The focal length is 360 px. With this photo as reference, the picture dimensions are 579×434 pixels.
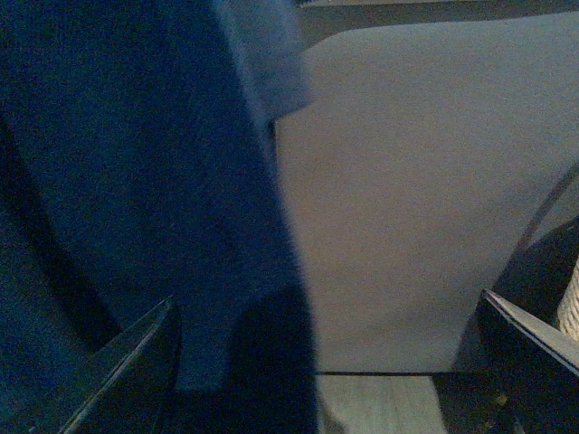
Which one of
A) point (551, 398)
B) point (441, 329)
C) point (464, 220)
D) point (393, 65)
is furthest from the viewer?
point (441, 329)

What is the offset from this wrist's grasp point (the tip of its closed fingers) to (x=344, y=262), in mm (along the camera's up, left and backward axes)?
(-28, -59, -342)

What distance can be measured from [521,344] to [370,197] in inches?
12.48

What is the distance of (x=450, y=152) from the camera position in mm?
362

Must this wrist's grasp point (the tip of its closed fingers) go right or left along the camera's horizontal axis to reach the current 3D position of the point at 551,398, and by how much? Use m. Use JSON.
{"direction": "right", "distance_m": 0.047}

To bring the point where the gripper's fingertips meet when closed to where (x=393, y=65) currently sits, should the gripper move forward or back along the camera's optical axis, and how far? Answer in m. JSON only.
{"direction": "forward", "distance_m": 0.220}

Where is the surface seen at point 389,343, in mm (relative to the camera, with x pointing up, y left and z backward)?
(-182, -149, -537)

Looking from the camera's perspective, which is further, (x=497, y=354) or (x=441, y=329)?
(x=441, y=329)

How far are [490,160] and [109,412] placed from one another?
0.39 m

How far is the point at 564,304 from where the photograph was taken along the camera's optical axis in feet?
1.13

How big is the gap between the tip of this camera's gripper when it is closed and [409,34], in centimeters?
29.3

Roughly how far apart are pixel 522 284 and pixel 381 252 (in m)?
0.19

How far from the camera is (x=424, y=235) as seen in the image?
0.42 m

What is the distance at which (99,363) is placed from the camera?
0.242 feet

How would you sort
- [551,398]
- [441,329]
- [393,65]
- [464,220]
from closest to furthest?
[551,398] → [393,65] → [464,220] → [441,329]

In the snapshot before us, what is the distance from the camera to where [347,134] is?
35.6cm

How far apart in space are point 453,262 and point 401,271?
0.207 ft

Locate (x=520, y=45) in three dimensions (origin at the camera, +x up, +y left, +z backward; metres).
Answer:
(0.153, -0.200, -0.309)

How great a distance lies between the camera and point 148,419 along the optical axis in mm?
85

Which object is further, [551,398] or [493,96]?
[493,96]

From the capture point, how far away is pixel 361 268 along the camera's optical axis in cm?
44.7

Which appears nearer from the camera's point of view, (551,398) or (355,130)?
(551,398)

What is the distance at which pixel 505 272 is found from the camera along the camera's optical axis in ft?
1.45

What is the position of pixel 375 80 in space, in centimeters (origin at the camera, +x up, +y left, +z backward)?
(12.9, -7.9, -32.8)

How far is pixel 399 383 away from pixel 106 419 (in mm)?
628

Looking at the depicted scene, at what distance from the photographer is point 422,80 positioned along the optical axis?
0.33 meters

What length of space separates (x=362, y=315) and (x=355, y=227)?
150 millimetres
